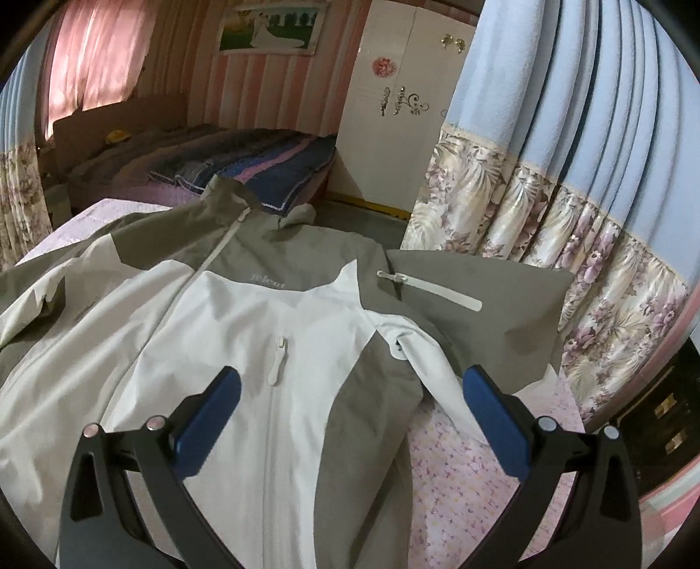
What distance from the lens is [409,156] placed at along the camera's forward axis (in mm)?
2234

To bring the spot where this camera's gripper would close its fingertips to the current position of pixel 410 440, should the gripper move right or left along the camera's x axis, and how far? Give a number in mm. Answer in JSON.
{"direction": "right", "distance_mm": 51}

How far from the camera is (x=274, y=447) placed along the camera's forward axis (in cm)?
17.2

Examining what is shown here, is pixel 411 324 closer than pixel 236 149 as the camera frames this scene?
Yes

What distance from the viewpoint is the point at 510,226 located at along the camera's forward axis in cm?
39.7

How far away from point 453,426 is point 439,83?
8.460ft

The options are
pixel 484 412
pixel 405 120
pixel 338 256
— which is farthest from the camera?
pixel 405 120

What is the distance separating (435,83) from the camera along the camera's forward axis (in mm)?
1788

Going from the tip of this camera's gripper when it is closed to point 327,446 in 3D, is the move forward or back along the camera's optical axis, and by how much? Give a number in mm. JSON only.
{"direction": "forward", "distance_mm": 48}

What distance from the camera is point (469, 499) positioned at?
161mm

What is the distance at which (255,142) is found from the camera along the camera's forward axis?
1.918 metres

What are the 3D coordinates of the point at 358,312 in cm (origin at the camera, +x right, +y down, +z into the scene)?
(0.7, 2.5, 27.6)

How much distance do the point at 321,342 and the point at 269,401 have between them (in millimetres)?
75

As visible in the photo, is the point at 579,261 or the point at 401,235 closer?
the point at 579,261

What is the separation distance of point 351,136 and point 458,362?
7.986 ft

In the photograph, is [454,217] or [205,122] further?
[205,122]

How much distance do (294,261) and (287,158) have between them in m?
1.540

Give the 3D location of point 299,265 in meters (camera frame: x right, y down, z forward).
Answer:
(-0.067, -0.029, 0.346)

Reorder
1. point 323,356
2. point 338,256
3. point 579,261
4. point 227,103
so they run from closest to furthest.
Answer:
point 323,356
point 338,256
point 579,261
point 227,103

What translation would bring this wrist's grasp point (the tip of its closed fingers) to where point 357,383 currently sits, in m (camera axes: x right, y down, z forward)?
(0.004, 0.045, 0.091)

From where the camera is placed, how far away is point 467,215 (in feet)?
1.305

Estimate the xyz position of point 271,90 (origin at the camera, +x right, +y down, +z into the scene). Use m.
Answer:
(-0.910, -2.273, 2.399)

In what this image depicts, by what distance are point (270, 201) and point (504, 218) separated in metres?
1.035

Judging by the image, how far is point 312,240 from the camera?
0.397 metres

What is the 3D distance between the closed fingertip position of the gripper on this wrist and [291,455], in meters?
0.109

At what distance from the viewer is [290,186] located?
4.047 feet

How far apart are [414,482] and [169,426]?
0.196 m
